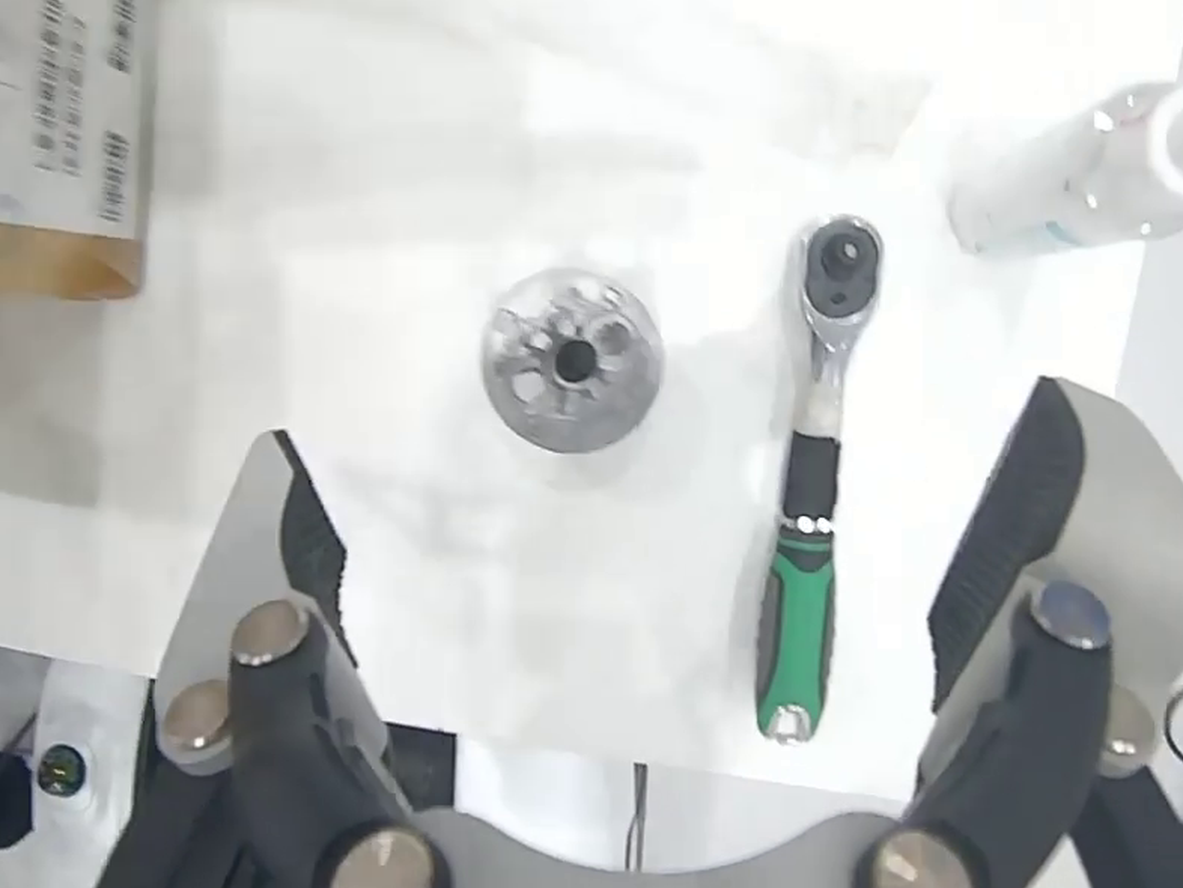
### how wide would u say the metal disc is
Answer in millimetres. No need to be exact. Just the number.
58

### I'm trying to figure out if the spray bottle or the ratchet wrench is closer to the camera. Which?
spray bottle

